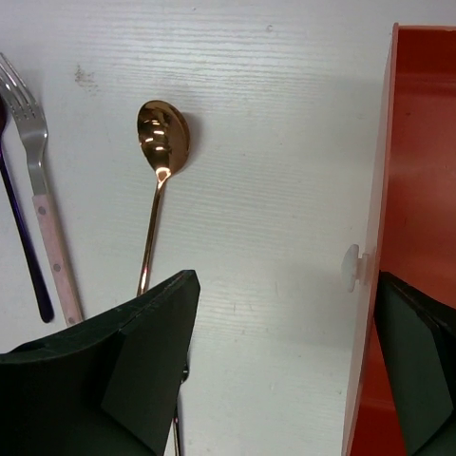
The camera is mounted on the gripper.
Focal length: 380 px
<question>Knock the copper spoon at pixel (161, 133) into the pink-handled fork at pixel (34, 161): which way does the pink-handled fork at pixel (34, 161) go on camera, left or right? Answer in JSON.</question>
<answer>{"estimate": "left"}</answer>
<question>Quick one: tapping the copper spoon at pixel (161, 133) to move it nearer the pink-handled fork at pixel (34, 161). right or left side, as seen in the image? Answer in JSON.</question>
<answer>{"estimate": "right"}</answer>
